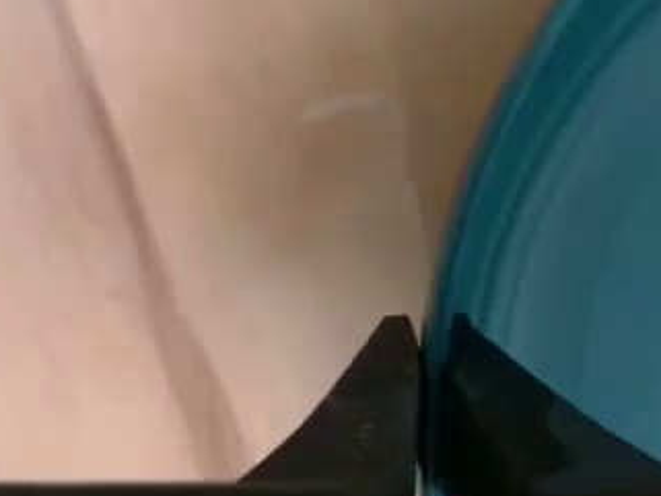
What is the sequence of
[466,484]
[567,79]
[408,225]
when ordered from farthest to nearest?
[408,225] → [567,79] → [466,484]

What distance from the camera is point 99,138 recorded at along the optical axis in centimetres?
12.1

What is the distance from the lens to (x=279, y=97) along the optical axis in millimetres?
120

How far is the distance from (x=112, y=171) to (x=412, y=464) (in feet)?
0.275

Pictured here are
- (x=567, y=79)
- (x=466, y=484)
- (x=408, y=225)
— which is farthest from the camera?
(x=408, y=225)

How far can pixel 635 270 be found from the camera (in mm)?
119

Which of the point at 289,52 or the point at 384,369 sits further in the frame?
the point at 289,52

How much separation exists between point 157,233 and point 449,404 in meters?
0.069

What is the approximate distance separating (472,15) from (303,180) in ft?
0.141

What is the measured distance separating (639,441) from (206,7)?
0.373 ft

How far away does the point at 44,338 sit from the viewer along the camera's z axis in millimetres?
137

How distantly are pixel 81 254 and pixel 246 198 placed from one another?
1.31 inches

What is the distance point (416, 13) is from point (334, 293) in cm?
5.7

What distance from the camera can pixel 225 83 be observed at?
4.67 inches

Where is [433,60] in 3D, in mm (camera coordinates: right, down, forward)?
(19, -34, 120)

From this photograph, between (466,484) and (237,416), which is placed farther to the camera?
(237,416)

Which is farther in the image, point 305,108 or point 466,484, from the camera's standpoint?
point 305,108

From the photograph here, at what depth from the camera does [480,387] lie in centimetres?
7.8

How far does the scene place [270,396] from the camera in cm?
14.7

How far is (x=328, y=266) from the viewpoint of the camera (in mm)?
135

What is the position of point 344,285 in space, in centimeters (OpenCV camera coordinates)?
(0.3, 0.7, 13.7)

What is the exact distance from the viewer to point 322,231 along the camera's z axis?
132mm

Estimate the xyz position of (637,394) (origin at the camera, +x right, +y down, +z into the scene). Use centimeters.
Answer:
(5.9, 2.8, 12.6)
